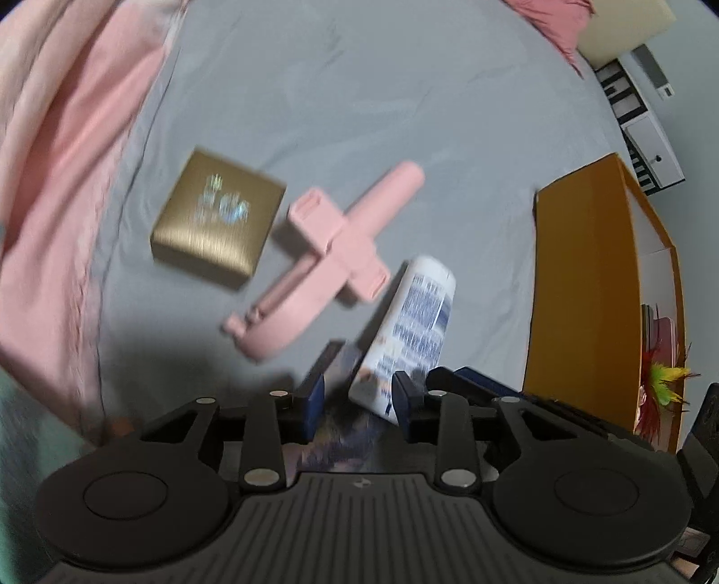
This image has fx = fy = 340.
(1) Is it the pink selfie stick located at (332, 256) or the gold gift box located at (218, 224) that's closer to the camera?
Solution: the gold gift box
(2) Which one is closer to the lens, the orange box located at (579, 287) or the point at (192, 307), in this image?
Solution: the point at (192, 307)
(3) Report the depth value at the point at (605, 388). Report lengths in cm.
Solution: 20.1 cm
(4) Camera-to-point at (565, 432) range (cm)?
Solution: 7.1 cm
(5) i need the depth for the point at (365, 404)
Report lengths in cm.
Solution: 18.0 cm
